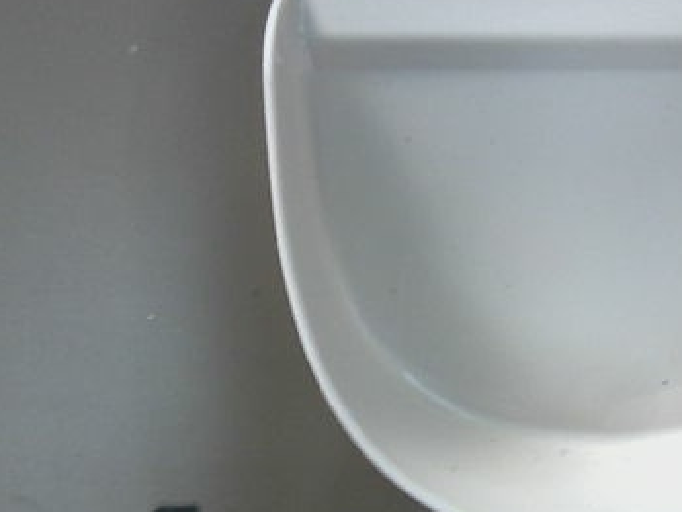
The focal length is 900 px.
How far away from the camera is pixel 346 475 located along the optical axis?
30.9 centimetres

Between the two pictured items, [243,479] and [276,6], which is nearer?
[276,6]

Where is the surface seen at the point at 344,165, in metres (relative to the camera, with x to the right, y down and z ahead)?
(0.001, -0.030, 0.298)

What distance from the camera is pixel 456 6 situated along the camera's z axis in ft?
0.938

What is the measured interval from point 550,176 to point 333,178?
71 mm

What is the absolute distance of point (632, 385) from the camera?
0.300m

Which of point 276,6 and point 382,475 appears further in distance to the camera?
point 382,475

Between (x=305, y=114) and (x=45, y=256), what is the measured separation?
9.8 centimetres

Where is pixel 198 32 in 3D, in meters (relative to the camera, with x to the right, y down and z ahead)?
(-0.045, -0.072, 0.299)

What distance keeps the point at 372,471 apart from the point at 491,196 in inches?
4.04

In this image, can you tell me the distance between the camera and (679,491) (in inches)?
11.33

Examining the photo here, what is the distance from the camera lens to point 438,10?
286 millimetres

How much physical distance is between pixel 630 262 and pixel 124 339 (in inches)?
6.75

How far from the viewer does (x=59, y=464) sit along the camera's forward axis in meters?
0.314

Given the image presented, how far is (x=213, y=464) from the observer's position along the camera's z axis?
312mm

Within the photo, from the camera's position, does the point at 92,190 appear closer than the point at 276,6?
No

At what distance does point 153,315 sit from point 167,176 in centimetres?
4.6

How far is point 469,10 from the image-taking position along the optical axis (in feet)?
0.937

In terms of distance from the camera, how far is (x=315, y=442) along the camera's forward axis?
1.011 feet

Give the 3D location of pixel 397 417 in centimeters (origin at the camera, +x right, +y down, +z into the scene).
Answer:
(1.9, 5.4, 29.8)

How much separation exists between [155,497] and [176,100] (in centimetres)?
13.5
